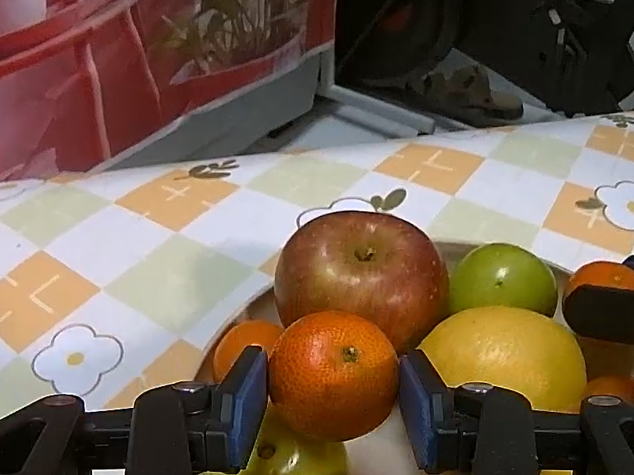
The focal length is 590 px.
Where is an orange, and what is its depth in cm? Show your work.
Position in the image: (331, 363)
Edges: (326, 439), (339, 312)
Span in pixels = sqrt((339 - 326)**2 + (439 - 312)**2) = 128 px
Physical span ~ 3.4 cm
Depth = focal length * physical span / span in pixels = 590 * 3.4 / 128 = 15.7 cm
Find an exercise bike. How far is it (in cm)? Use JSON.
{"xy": [409, 4], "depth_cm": 120.4}
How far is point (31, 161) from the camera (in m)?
0.76
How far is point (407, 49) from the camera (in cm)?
127.6
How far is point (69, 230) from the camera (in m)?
0.32
